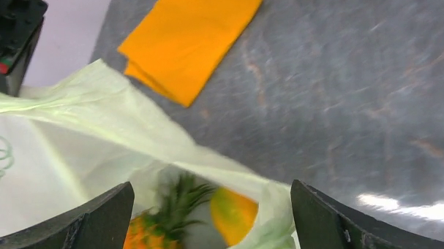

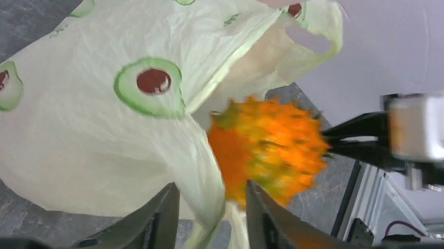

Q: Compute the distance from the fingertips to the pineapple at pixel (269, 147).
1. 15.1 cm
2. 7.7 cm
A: 2
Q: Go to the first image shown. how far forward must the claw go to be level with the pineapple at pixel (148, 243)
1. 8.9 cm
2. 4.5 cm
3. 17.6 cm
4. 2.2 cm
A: 1
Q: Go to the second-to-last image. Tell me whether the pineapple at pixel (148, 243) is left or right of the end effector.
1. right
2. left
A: 2
